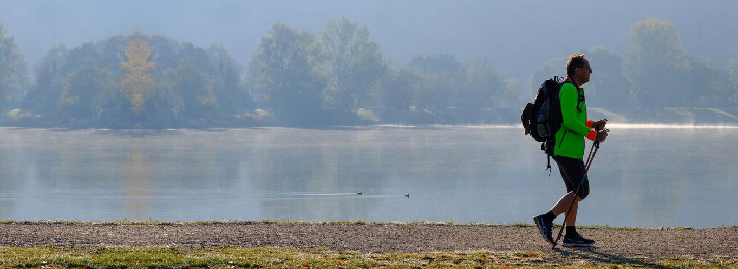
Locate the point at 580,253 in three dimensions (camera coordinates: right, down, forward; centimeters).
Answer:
(258, 146, 1127)

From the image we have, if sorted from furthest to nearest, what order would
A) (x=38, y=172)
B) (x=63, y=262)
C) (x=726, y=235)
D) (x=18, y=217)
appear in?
(x=38, y=172)
(x=18, y=217)
(x=726, y=235)
(x=63, y=262)

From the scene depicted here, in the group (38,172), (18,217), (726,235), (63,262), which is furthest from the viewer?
(38,172)

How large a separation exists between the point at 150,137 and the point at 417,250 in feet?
223

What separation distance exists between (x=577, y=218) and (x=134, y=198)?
1311 centimetres

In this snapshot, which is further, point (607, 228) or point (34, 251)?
point (607, 228)

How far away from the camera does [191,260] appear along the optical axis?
10.3m

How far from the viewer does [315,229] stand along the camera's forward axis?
14462 millimetres

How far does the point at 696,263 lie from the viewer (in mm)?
10367

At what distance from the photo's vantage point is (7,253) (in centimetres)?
1111

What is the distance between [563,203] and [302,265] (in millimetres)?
3468

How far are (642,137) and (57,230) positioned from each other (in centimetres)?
6722

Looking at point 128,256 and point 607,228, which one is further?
point 607,228

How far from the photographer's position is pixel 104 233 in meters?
13.9

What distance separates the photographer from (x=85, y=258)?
34.1 feet

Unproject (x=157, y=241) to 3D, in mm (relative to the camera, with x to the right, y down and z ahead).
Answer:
(-2937, 1484, 13010)

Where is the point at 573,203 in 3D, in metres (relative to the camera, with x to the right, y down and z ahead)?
(2.58, 0.87, 11.63)

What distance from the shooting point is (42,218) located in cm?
2270

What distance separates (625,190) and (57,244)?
72.6 feet

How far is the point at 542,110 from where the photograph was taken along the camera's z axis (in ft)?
37.1

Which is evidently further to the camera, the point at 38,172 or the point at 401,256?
the point at 38,172

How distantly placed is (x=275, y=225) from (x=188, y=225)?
1.41 metres

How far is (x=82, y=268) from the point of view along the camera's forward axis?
9886 mm
